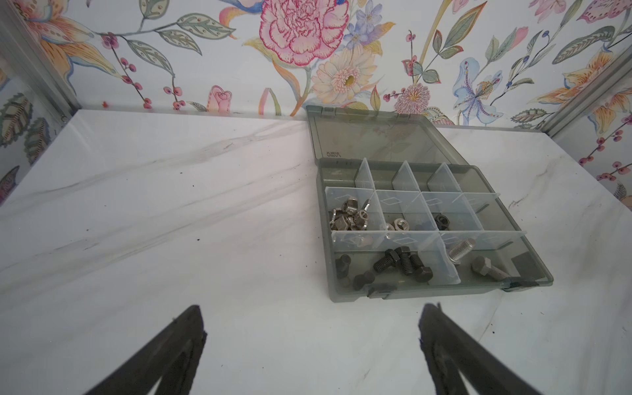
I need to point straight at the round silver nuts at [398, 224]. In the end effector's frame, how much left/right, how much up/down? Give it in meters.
Right by 0.141 m, down by 0.114 m.
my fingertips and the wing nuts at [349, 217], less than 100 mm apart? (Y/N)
N.
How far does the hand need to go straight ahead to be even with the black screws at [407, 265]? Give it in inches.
~6.5 in.
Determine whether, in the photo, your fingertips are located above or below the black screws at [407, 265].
Below.
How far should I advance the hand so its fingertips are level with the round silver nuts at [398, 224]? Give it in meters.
~0.231 m.
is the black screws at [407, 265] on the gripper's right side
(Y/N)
Y.
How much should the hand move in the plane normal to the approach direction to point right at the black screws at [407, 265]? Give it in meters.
Right by 0.132 m, down by 0.132 m.
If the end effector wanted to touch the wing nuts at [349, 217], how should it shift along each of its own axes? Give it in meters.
Right by 0.058 m, down by 0.093 m, forward by 0.218 m.
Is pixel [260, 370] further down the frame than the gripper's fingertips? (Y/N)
Y.
